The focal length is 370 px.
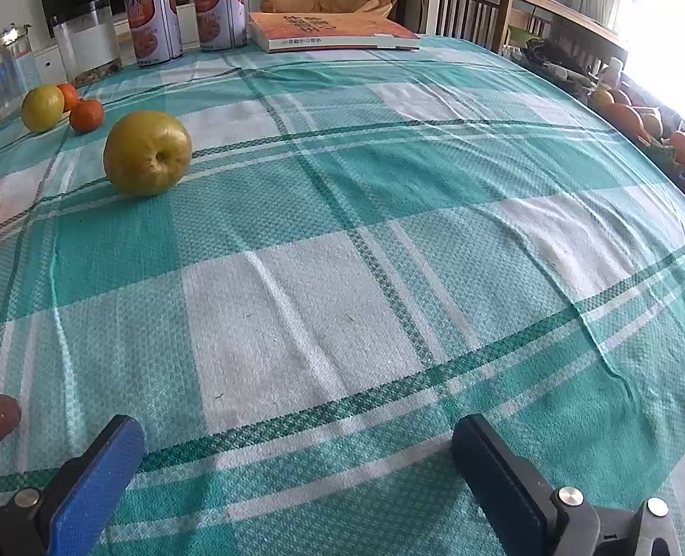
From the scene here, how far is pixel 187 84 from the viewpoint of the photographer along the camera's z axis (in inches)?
11.99

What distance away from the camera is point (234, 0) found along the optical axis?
351 millimetres

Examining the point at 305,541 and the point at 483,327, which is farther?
the point at 483,327

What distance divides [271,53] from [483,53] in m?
0.36

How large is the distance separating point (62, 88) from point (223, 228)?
1.027 ft

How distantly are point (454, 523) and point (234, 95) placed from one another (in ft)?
1.06

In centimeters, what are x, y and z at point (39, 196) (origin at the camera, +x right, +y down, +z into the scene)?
(-20.1, -6.2, 18.1)

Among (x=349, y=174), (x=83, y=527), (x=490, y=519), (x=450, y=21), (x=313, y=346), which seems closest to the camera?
(x=83, y=527)

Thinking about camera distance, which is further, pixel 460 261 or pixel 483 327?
pixel 460 261

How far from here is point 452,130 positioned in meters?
0.26

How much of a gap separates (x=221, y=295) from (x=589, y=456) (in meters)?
0.16

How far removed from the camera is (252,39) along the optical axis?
16.61 inches

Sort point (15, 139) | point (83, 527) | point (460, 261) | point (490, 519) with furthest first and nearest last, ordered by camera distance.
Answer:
point (15, 139)
point (460, 261)
point (490, 519)
point (83, 527)

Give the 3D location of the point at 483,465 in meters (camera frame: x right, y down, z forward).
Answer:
(0.040, 0.049, 0.085)

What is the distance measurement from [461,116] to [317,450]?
278mm

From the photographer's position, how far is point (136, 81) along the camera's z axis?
1.071ft

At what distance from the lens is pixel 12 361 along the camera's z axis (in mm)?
106

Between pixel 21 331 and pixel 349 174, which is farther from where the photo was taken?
pixel 349 174

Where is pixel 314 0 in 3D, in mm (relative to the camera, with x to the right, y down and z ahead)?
(-99, -1605, 1666)

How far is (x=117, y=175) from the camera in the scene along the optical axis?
15.9cm

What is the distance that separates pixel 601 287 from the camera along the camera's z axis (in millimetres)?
163

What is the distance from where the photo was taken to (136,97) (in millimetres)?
290

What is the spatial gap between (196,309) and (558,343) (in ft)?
0.49
